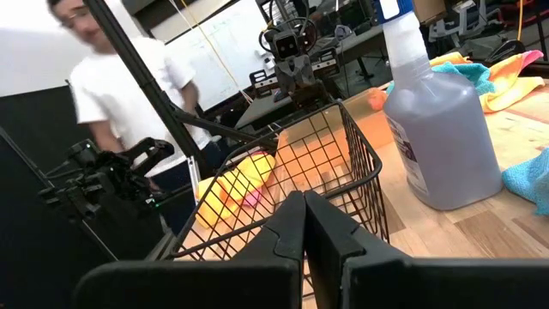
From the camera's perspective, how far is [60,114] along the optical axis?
2176 mm

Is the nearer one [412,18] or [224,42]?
[412,18]

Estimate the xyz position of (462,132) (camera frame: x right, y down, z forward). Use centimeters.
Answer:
(18.6, -2.3, 27.9)

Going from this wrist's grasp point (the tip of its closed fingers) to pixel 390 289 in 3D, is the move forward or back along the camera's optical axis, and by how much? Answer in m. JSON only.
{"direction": "back", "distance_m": 0.068}

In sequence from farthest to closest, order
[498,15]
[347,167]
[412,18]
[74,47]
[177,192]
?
[74,47] → [498,15] → [177,192] → [347,167] → [412,18]

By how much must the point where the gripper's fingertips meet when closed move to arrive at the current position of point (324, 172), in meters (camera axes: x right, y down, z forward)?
(0.079, 0.014, 0.436)

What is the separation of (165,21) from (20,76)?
1660mm

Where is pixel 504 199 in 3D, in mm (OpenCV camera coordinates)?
(241, 47, 294)

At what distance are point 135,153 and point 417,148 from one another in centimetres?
82.9

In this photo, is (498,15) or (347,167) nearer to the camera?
(347,167)

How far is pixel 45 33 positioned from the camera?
234.2 cm

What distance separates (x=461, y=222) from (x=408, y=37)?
0.665ft

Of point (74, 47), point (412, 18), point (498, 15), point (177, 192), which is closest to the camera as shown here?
point (412, 18)

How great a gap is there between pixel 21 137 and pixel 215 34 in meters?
2.175

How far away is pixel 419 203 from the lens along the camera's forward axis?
1.148 ft

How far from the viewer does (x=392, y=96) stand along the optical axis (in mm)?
325

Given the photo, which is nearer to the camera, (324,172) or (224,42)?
(324,172)

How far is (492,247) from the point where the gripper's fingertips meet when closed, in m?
0.248

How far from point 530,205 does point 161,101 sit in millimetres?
768

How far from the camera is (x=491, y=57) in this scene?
1.873 ft

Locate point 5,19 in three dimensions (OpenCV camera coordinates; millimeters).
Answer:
(-2106, -1047, 2139)

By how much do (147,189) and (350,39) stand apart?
968 millimetres

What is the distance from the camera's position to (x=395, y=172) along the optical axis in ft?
1.432

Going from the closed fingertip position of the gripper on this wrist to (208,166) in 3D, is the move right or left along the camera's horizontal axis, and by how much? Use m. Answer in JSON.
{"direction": "left", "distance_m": 0.215}

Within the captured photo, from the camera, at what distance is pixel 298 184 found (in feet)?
1.823

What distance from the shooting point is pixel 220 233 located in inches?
20.90

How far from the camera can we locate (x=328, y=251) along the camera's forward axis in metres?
0.072
